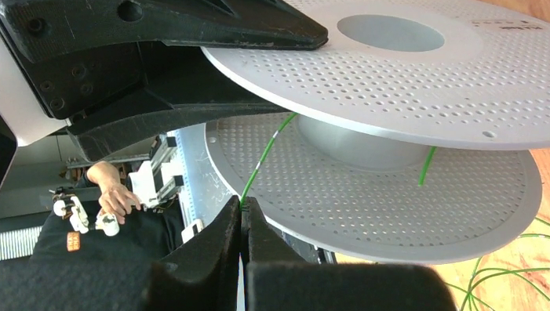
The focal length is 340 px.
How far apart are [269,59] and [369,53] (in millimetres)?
42

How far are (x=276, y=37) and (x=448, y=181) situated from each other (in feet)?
0.362

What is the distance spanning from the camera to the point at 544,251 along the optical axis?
23.0 cm

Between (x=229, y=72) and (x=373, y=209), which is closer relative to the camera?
(x=229, y=72)

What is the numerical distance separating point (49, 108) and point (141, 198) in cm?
105.4

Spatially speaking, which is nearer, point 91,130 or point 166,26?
point 166,26

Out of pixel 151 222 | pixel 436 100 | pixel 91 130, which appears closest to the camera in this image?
pixel 436 100

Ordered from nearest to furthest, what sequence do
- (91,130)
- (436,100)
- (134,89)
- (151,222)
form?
(436,100) < (91,130) < (134,89) < (151,222)

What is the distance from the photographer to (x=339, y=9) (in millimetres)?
185

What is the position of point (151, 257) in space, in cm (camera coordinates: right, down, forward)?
(-42.1, 34.6, 111.5)

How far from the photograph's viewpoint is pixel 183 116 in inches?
6.72

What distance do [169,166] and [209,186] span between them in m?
0.315

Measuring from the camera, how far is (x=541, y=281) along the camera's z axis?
233 mm

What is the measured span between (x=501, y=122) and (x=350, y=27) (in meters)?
0.093

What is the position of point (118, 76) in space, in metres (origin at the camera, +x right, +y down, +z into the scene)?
(-0.079, -0.040, 0.166)

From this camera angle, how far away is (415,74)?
5.08 inches

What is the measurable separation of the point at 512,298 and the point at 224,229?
25.1cm

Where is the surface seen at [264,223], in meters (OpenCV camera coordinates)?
(-0.004, 0.022, 0.108)

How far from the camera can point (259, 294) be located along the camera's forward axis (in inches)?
1.25

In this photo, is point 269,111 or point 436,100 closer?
point 436,100

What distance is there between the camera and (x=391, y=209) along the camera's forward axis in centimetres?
15.6

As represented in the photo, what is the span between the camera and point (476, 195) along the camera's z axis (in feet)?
0.546

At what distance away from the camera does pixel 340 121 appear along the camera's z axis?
107 millimetres
